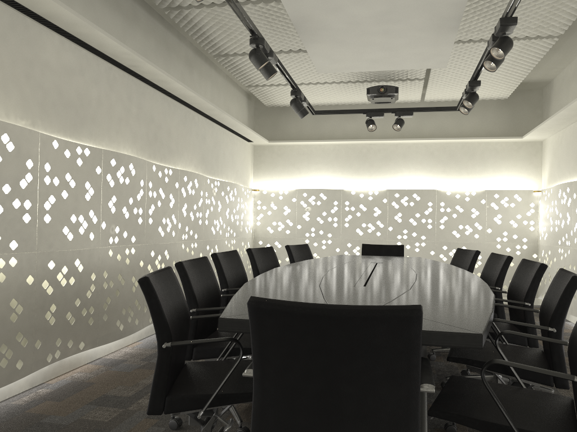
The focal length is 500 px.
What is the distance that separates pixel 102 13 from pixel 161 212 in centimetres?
155

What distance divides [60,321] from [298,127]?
4.55 metres

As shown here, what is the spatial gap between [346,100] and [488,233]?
2.40m

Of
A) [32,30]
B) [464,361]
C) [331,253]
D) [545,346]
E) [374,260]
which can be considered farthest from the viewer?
[331,253]

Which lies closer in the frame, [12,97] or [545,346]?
[545,346]

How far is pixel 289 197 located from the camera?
6686 millimetres

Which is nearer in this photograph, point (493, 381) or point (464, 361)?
point (464, 361)

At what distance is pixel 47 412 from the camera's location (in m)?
2.42

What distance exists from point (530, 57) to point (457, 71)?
2.24 ft

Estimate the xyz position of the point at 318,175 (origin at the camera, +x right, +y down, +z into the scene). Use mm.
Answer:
(399, -552, 6747)

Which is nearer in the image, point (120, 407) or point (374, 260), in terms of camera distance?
point (120, 407)

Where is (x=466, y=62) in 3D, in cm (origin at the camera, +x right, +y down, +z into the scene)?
(166, -144, 468)

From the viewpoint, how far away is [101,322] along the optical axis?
130 inches

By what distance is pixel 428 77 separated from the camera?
5.80 metres

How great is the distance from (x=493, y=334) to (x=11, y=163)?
2.64m

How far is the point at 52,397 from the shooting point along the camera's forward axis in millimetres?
2621

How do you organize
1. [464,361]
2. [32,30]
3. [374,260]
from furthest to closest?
1. [374,260]
2. [32,30]
3. [464,361]

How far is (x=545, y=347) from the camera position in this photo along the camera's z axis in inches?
89.3

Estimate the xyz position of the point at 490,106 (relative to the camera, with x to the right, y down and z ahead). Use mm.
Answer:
(2547, -1382, 6300)

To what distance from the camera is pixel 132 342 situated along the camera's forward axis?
3.82m

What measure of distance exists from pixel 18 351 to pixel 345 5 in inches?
99.8

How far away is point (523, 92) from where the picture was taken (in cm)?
622

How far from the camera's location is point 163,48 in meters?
4.24
